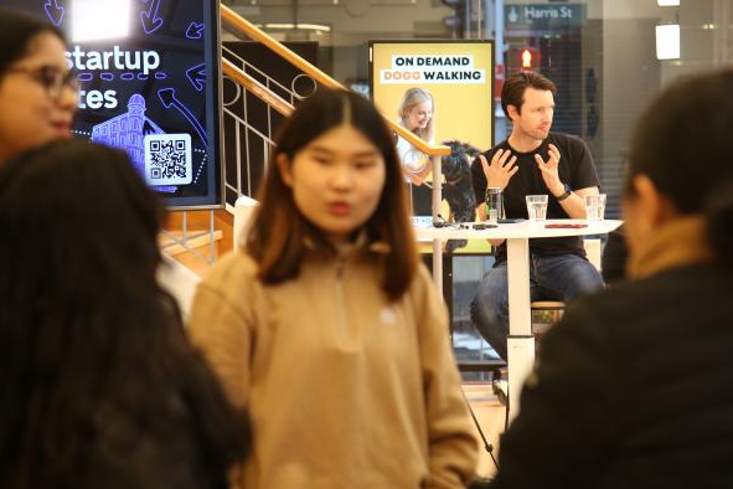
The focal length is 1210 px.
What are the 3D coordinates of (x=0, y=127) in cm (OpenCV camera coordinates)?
(-56, -18, 188)

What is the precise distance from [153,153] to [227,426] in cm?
312

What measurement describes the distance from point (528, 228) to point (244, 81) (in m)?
1.76

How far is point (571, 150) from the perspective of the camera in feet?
19.5

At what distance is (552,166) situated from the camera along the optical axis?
5.81 metres

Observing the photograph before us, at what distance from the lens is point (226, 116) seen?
7457mm

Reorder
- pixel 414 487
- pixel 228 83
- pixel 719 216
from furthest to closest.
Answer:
pixel 228 83
pixel 414 487
pixel 719 216

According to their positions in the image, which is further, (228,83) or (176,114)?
(228,83)

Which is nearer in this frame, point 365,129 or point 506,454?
point 506,454

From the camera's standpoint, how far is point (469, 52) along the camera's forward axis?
8047 mm

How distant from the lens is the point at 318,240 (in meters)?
2.02

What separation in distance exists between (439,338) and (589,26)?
290 inches

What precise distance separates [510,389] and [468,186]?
1026 millimetres

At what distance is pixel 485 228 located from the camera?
17.0 feet

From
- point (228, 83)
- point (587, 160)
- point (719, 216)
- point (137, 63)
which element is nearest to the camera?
point (719, 216)

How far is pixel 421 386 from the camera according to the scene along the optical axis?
2.00 meters

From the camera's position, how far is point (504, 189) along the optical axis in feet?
19.3

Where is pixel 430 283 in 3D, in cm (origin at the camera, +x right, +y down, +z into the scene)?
(11, 7, 213)

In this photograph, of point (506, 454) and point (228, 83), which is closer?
point (506, 454)

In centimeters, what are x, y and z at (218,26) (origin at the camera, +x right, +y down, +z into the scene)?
(-54, -79, 444)

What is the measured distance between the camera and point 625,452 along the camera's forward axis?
1271 mm

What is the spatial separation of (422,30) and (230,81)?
203 cm

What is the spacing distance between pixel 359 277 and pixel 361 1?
7403 millimetres
